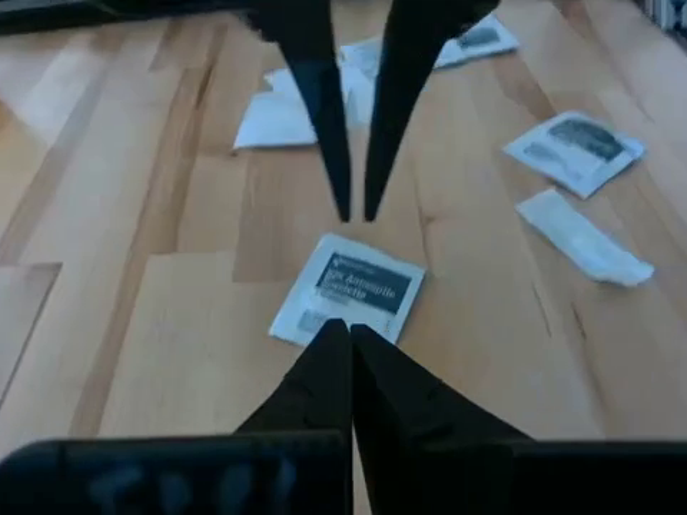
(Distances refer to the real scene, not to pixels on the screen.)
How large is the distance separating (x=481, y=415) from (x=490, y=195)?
182 millimetres

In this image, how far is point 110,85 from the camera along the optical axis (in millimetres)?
327

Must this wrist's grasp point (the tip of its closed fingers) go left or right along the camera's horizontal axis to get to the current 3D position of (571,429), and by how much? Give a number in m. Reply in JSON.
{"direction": "right", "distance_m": 0.074}

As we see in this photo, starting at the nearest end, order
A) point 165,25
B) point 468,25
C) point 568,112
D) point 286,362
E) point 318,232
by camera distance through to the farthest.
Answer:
point 468,25
point 286,362
point 318,232
point 568,112
point 165,25

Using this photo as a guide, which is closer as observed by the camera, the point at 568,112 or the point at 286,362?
the point at 286,362

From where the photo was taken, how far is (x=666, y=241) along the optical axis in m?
0.209

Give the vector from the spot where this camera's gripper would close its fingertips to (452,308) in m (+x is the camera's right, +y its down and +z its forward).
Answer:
(0.042, 0.001, 0.082)

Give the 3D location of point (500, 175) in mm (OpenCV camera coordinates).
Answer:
(79, -42, 242)

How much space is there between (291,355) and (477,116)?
181 mm

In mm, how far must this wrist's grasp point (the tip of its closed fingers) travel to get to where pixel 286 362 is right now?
77

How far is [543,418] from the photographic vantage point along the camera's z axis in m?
0.162

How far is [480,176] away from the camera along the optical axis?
242mm

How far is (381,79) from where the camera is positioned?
14.6 cm

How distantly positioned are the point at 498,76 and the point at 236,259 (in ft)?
0.679

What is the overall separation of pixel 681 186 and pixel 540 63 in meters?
0.125

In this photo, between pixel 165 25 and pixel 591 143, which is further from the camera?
pixel 165 25

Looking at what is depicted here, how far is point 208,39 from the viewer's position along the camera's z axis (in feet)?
1.193

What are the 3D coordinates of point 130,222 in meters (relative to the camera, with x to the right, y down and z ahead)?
(-0.111, -0.018, 0.234)

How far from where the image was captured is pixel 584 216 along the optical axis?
0.220m

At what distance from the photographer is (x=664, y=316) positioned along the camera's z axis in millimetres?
185

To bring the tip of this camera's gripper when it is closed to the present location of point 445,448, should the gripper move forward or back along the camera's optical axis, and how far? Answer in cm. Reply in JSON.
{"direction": "back", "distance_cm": 5.4}

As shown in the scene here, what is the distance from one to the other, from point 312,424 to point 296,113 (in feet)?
0.826

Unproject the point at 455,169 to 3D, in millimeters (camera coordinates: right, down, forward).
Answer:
(58, -46, 246)

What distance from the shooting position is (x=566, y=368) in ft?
0.568

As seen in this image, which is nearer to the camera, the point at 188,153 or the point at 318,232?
the point at 318,232

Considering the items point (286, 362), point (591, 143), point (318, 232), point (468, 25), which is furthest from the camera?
point (591, 143)

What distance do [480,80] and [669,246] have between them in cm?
15.1
